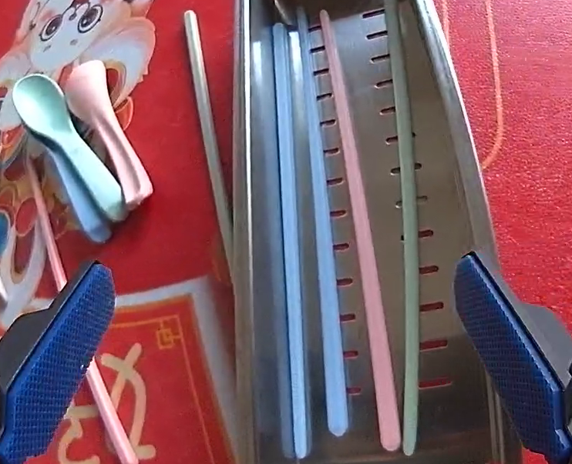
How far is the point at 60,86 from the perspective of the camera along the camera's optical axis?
0.324 metres

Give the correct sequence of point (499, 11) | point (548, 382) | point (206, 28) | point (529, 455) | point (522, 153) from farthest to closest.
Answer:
point (206, 28)
point (499, 11)
point (522, 153)
point (529, 455)
point (548, 382)

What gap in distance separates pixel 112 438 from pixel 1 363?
0.161 meters

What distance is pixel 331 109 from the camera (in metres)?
0.231

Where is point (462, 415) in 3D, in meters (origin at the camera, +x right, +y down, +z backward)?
(0.069, 0.076, -0.171)

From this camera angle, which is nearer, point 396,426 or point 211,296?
point 396,426

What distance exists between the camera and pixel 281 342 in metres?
0.197

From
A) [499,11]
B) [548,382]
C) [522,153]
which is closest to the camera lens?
[548,382]

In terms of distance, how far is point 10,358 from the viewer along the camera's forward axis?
8.2 cm

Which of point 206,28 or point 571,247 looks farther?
point 206,28

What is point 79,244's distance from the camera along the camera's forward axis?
26.9 cm

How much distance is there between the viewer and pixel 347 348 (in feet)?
0.646

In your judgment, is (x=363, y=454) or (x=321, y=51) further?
(x=321, y=51)

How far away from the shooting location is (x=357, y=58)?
0.767 feet

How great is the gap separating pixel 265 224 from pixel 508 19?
162 mm

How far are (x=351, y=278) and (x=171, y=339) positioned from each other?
94 millimetres

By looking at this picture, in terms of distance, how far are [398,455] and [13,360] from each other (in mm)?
150

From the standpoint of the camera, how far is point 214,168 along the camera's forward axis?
242 millimetres

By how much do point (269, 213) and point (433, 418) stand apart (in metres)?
0.111

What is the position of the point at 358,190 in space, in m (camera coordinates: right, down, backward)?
(0.032, -0.018, -0.212)

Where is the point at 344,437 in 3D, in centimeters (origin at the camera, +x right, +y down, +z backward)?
(2.4, 8.7, -18.6)

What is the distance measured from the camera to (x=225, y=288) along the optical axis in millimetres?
227

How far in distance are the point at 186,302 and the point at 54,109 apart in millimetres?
171
